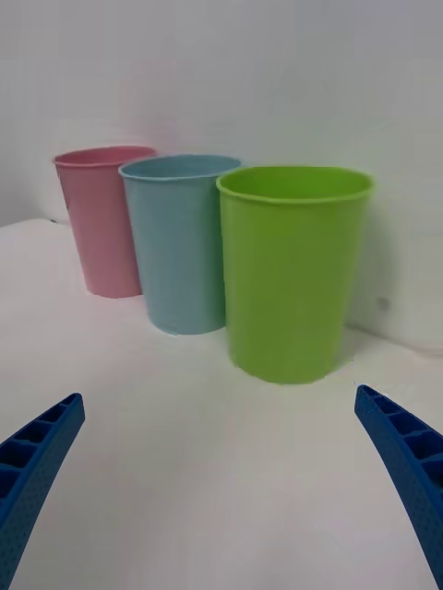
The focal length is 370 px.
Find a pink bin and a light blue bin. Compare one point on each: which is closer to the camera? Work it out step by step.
Pink bin: pixel (92, 189), depth ~ 52.0 cm
Light blue bin: pixel (174, 216), depth ~ 43.0 cm
Comparison: 43.0 < 52.0
Closer to the camera: light blue bin
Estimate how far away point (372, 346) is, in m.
0.489
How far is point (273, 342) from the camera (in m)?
0.406
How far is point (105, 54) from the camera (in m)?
0.604
